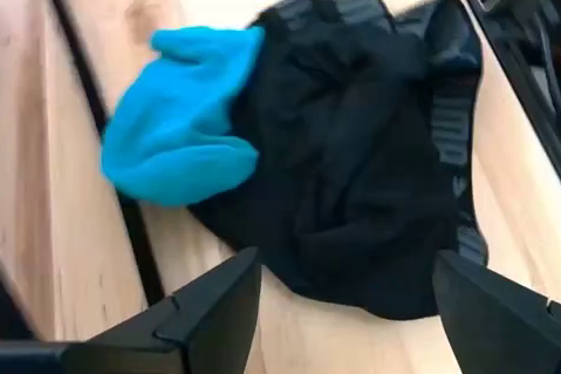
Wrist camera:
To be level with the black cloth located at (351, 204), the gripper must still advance 8 centimetres.
